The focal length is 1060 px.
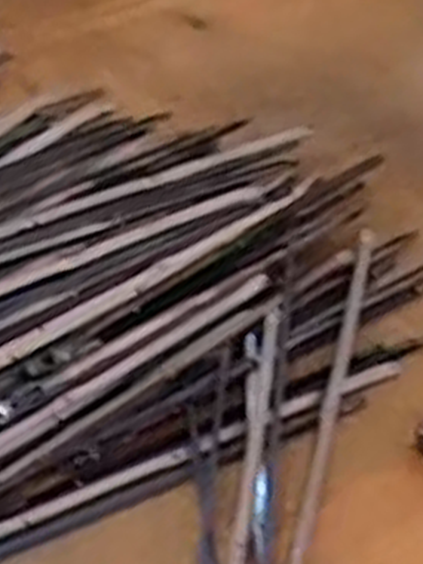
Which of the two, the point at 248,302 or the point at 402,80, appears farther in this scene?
the point at 402,80

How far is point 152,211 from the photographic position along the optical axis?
38.8cm

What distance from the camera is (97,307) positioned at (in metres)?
0.360

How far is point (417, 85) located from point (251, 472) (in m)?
0.247

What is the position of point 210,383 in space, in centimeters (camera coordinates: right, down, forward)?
(-0.1, 3.5, 36.4)

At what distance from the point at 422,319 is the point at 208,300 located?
0.085 m

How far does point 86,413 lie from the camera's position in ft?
1.143

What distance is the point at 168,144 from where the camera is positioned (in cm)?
41.9

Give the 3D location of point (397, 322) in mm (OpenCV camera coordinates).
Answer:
(70, 15, 407)

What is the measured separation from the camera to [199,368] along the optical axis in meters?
0.368

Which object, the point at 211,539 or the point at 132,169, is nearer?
the point at 211,539

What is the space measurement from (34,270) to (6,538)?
0.286 feet

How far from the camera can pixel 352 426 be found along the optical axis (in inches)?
14.70

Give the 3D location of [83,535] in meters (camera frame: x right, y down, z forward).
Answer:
(-0.040, 0.080, 0.337)

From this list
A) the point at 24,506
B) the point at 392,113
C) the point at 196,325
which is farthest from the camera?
the point at 392,113

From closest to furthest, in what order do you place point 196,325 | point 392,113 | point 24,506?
1. point 24,506
2. point 196,325
3. point 392,113

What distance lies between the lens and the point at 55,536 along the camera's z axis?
33.5 centimetres

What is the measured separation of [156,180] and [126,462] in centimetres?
10.9

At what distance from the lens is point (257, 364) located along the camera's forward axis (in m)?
0.371

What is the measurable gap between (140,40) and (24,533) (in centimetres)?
26.5

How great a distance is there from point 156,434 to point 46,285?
0.202 ft

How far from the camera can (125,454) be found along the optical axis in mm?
352

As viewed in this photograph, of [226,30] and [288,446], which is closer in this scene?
[288,446]
